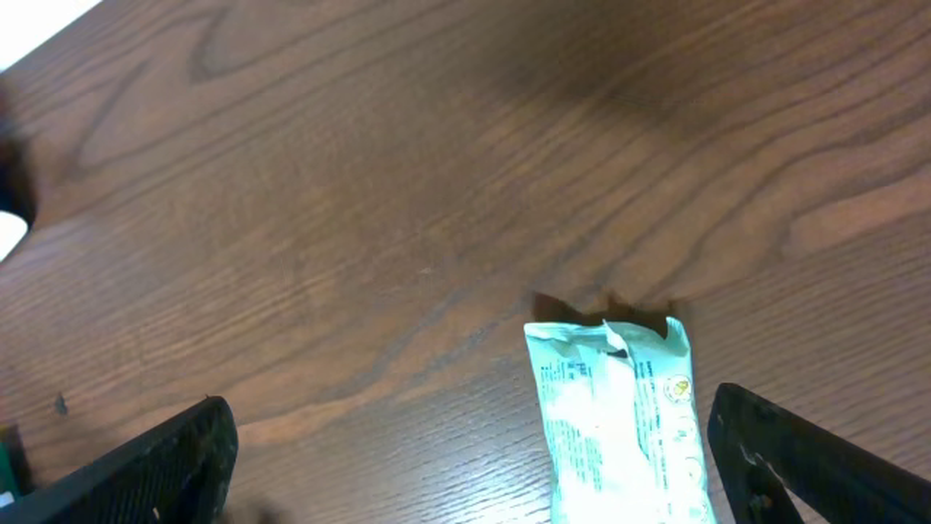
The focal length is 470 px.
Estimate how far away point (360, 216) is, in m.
0.285
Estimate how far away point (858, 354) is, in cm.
21.4
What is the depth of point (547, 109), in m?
0.256
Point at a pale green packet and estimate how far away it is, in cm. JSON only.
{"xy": [613, 371], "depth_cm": 21.8}
